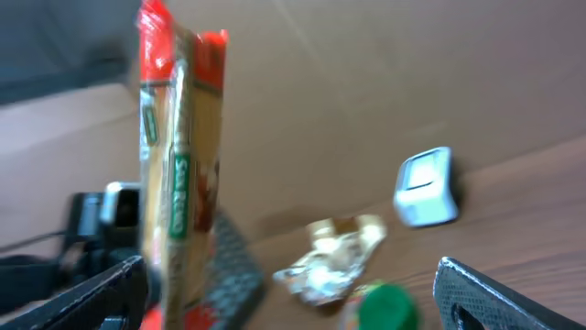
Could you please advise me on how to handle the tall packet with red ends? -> Grip its middle gently, without squeezing hard
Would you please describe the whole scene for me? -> A tall tan packet with red ends stands out on the left, in front of some dark objects. Further back, a pale blue-and-white box-like object, a brown-and-white item and a green rounded object rest on a brownish surface. The view is tilted and blurry, with two dark gripper tips at the lower edges.
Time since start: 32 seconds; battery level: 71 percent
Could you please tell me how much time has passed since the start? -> 32 seconds
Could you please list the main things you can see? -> Tall packet, pale box-like object, brown-and-white item, green rounded object, dark objects, gripper tips
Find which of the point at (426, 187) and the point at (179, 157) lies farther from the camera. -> The point at (426, 187).
